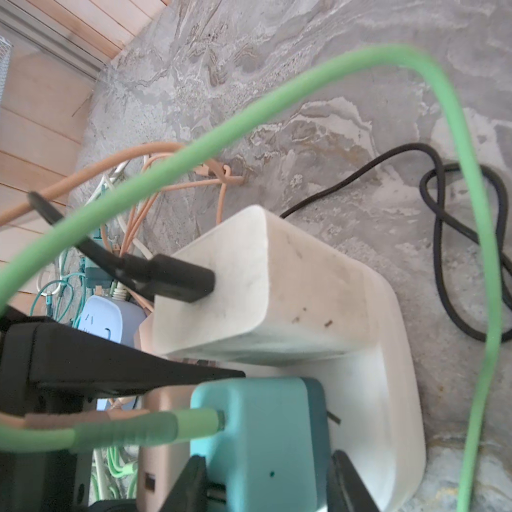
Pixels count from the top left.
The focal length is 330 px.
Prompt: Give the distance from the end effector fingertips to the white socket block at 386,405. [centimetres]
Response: 4.7 centimetres.

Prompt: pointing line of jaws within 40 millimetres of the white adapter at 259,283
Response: No.

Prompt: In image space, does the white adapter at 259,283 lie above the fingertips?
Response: Yes.

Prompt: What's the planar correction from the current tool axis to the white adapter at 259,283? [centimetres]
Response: Right: 0.1 centimetres, up: 5.4 centimetres.

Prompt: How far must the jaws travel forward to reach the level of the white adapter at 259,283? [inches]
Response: 0.3 inches.

